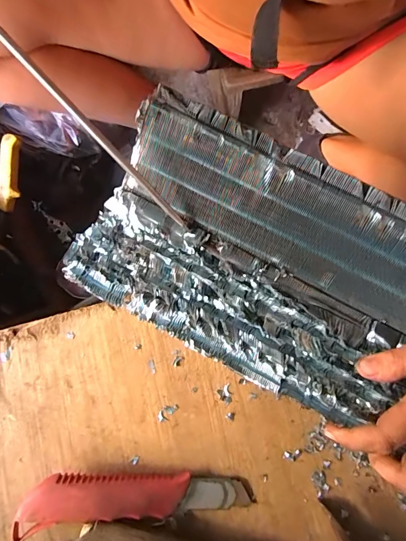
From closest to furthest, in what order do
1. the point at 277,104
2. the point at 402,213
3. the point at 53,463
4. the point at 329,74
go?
the point at 402,213, the point at 53,463, the point at 329,74, the point at 277,104

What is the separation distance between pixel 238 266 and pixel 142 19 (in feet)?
1.01

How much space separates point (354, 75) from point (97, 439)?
0.43 metres

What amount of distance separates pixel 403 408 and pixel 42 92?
1.423 ft

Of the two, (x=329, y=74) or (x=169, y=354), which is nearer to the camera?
(x=169, y=354)

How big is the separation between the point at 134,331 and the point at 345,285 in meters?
0.17

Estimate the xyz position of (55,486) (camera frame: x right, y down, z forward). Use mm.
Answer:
(-100, 147, 237)

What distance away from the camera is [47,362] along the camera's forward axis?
0.27 m

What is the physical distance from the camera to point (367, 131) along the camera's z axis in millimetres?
386

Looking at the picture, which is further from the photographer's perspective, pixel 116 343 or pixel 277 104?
pixel 277 104

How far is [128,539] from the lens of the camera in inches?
9.44

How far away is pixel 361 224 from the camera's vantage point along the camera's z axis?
0.793ft

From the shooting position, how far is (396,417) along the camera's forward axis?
0.23 meters

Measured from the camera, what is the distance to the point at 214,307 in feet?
0.88

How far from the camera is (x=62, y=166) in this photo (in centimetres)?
57.2

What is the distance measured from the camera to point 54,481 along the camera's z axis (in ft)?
0.79

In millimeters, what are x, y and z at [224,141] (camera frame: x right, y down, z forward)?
(15, -93, 244)

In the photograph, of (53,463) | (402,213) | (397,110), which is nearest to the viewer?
(402,213)

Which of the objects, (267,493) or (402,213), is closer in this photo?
(402,213)

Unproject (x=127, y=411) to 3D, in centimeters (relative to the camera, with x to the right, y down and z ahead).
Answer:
(-5.8, 10.9, 26.9)

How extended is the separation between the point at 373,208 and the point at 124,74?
1.071ft

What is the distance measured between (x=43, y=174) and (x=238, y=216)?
0.46 metres

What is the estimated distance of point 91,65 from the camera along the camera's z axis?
36.8 centimetres
